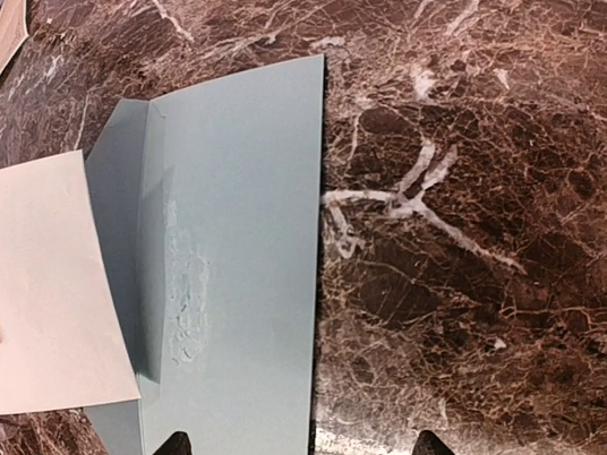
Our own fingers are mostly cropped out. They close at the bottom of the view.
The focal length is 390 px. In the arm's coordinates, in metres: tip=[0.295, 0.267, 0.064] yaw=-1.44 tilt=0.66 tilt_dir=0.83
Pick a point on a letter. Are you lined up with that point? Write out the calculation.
Letter: at (34, 277)
Where the gripper would land if lowered straight down: (365, 396)
Error right in the picture ≈ -0.142 m
Error up in the picture ≈ 0.045 m
Picture right, in the arm's axes = (cos(yaw), sin(yaw)) = (cos(-1.44), sin(-1.44)) = (0.130, -0.991)
Picture up, in the arm's axes = (-sin(yaw), cos(yaw)) = (0.991, 0.130)
Move = error right × picture right + error up × picture up = -0.142 × (0.130, -0.991) + 0.045 × (0.991, 0.130) = (0.026, 0.147) m
Target = tip + move = (0.295, 0.267) + (0.026, 0.147) = (0.321, 0.414) m
Distance to move = √(0.026² + 0.147²) = 0.149 m
Lined up (within 0.02 m)? 0.149 ≥ 0.02, so no
